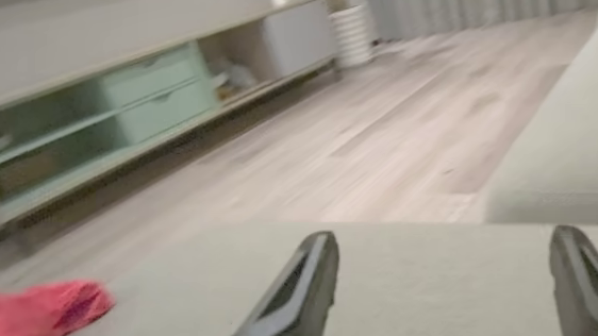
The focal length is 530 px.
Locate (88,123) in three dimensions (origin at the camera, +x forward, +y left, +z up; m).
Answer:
(2.255, 0.769, 0.160)

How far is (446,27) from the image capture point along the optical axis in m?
3.878

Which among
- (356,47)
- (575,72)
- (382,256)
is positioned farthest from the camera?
(356,47)

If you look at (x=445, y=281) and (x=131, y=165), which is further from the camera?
(x=131, y=165)

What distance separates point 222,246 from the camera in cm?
61.1

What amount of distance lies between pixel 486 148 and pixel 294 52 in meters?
1.647

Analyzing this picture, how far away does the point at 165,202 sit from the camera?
2145mm

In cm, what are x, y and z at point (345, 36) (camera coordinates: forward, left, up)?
(349.8, -30.4, 85.0)

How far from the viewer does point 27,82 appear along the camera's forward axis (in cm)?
239.0

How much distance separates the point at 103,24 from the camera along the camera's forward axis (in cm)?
263.0

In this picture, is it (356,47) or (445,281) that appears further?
(356,47)

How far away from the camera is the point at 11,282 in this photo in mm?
1869

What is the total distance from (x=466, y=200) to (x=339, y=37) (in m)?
2.365

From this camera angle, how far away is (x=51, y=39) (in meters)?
2.472

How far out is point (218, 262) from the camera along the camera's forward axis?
22.41 inches

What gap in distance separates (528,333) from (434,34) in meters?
3.945

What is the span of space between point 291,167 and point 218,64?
1.124 m

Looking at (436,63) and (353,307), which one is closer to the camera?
(353,307)

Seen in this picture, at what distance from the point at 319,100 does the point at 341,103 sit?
0.260m

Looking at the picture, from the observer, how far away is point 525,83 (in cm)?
208.3

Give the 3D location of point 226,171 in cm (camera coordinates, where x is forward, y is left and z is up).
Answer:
(227.1, 28.1, -1.9)

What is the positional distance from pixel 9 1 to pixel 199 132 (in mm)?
986

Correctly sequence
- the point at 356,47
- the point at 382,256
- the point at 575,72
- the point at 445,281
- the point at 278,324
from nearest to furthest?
the point at 278,324 → the point at 445,281 → the point at 382,256 → the point at 575,72 → the point at 356,47
